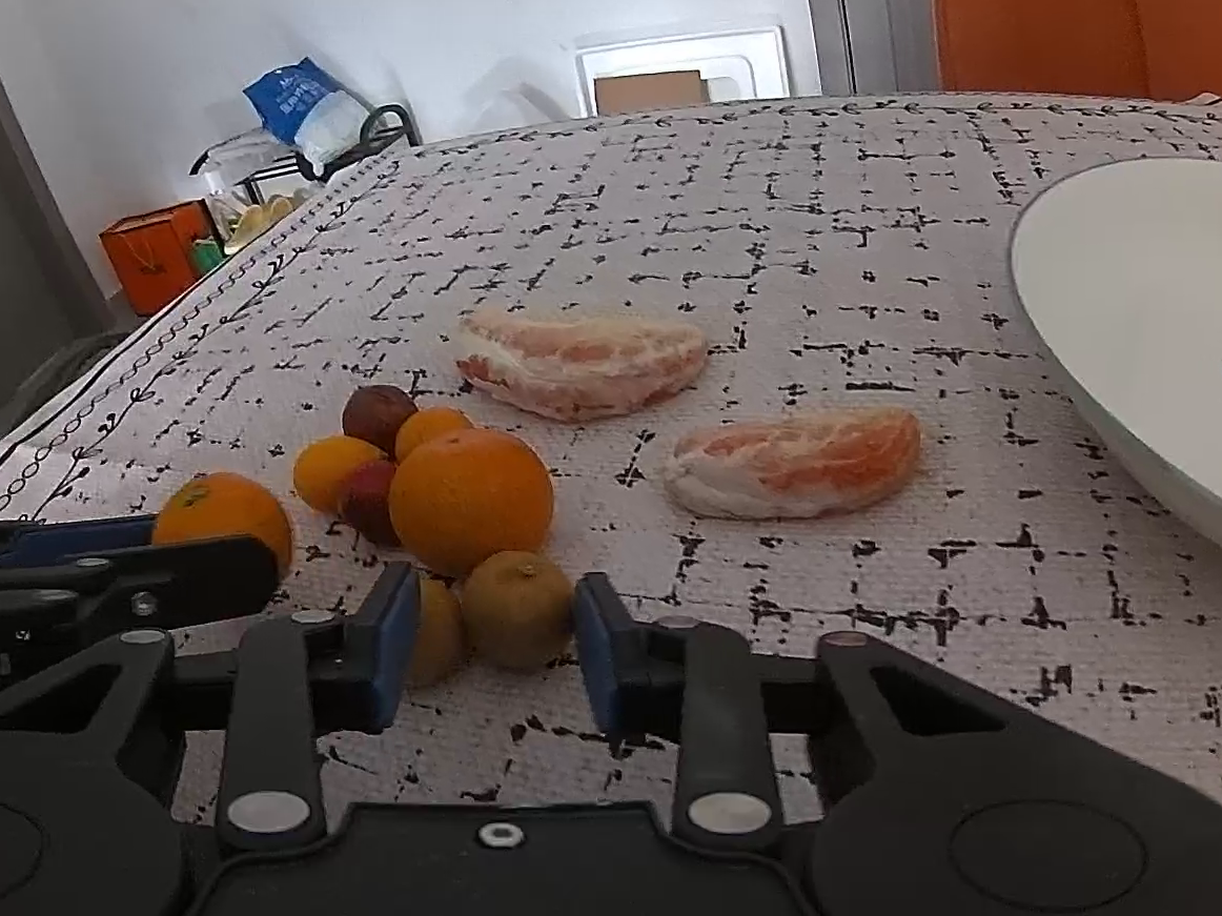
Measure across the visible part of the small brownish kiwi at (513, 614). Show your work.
True size ~ 2.7 cm
Opposite edges: (513, 551), (513, 672)
Size in the image = 672 - 551 = 121 px
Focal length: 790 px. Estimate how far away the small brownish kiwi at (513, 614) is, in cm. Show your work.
Distance = focal length * true size / size in the image = 790 * 2.7 / 121 = 17.6 cm
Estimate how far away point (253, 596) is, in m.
0.16
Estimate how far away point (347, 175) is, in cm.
54.1
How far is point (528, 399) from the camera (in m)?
0.24
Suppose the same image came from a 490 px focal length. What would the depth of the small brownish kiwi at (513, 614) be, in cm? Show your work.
Distance = focal length * true size / size in the image = 490 * 2.7 / 121 = 10.9 cm
